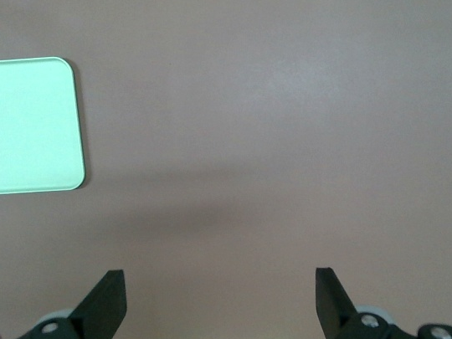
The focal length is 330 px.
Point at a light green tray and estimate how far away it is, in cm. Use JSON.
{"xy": [27, 146], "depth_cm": 65.5}
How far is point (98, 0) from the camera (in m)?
0.624
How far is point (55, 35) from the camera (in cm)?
63.3
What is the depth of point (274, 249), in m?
0.677
